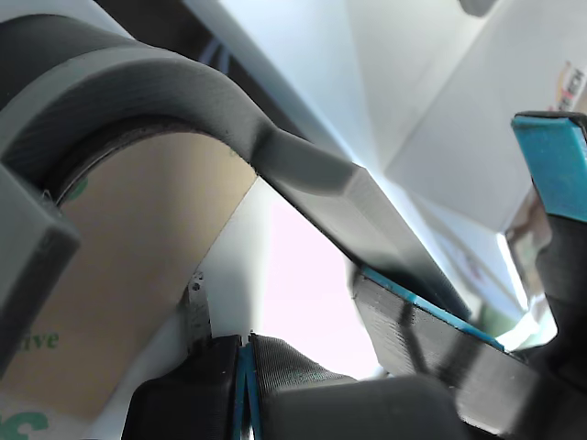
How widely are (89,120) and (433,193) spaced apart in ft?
0.819

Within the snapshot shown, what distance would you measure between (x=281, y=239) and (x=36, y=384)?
0.057 meters

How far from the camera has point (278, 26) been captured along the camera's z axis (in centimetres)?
23.8

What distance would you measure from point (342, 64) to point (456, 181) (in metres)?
0.088

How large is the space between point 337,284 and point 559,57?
0.244 meters

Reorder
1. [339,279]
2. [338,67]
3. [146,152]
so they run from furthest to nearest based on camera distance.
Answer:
[338,67]
[339,279]
[146,152]

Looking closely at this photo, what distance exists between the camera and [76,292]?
0.303 ft

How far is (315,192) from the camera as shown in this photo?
0.365 ft

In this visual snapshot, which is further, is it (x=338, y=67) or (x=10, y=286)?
(x=338, y=67)

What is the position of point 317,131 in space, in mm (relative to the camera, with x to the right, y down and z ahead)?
(6, -48, 293)

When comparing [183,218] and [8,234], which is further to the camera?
[183,218]

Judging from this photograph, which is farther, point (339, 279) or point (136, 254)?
point (339, 279)

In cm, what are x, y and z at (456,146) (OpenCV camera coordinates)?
(8.0, -4.6, 32.2)

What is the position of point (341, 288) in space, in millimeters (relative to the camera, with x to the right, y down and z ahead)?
(9, 13, 150)

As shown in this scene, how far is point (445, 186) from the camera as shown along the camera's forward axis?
12.47 inches

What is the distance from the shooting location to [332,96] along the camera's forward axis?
0.916 ft

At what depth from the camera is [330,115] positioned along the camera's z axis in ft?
0.934

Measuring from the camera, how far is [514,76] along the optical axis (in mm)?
324

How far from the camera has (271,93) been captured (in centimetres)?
26.6

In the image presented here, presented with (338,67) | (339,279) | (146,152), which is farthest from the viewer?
(338,67)

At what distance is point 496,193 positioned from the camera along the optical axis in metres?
0.303

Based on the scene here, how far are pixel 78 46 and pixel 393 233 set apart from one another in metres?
0.071
